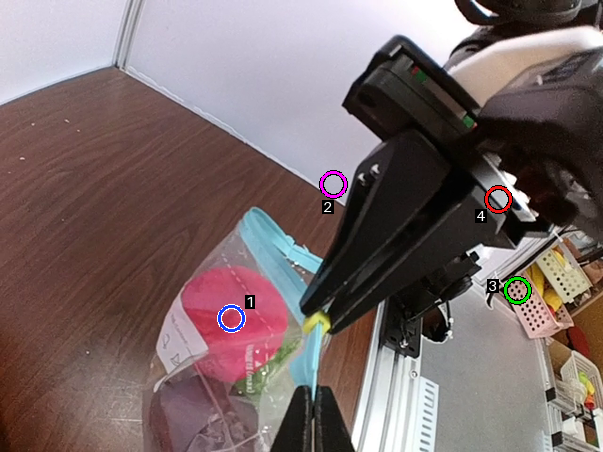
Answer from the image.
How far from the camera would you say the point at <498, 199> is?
Around 9.8 centimetres.
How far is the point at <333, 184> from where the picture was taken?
Around 64.6 centimetres.
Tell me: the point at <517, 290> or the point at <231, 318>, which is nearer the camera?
The point at <231, 318>.
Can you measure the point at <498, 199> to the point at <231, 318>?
Around 13.4 centimetres.
